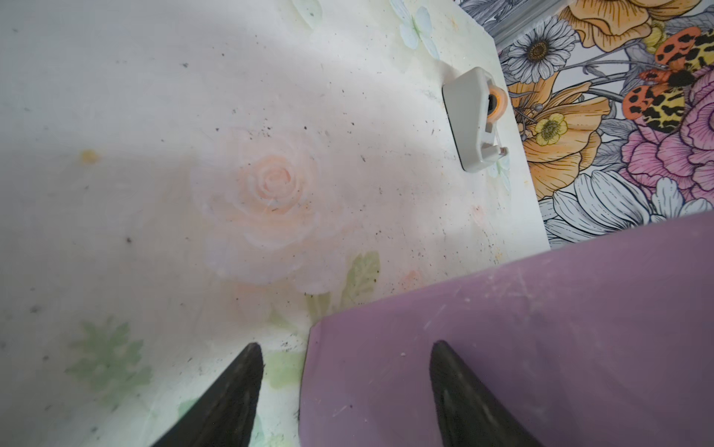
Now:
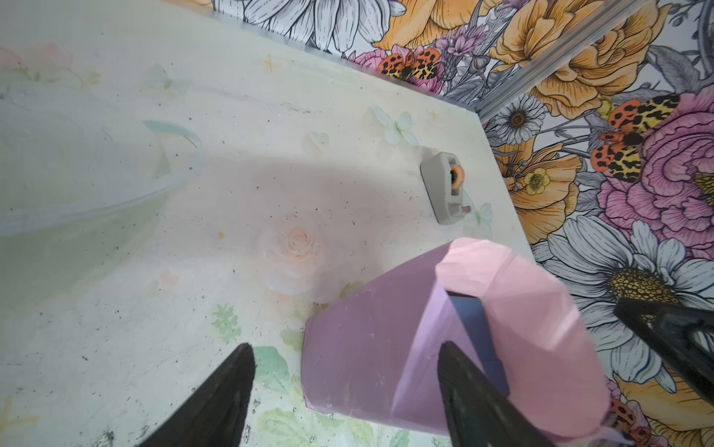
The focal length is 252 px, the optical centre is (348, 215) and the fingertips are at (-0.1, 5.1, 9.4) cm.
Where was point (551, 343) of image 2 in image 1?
out of view
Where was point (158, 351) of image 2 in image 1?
out of view
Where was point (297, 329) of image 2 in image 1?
[277, 347]
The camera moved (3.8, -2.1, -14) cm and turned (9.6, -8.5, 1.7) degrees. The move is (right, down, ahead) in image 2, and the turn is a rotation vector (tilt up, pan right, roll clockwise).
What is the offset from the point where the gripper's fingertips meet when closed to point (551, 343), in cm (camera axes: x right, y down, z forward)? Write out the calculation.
Same point in image 1: out of view, so can't triangulate
Estimated depth ~ 18.4 cm
Right of the camera ~ 14.9 cm
Down from the camera ~ 8.8 cm
Offset = (right, down, depth) - fingertips = (14.9, 8.8, 18.4) - (-0.1, 5.1, 9.4) = (15.0, 3.7, 9.0) cm
Between the fingers? no
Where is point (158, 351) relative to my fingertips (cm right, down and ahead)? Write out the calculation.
Same point in image 1: out of view, so can't triangulate
Estimated depth ~ 21.6 cm
Right of the camera ~ -16.3 cm
Down from the camera ~ 11.0 cm
Offset = (right, down, depth) - fingertips = (-16.3, 11.0, 21.6) - (-0.1, 5.1, 9.4) = (-16.2, 5.9, 12.2) cm
Between the fingers? no
